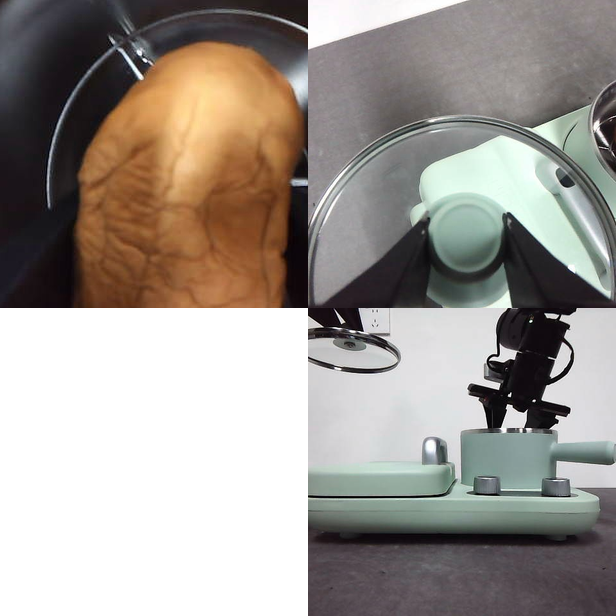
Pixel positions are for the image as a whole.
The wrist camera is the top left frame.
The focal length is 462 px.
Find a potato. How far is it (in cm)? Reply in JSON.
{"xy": [189, 191], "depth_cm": 9.0}
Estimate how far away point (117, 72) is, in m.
0.174
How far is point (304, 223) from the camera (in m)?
0.097
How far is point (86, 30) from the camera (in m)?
0.158
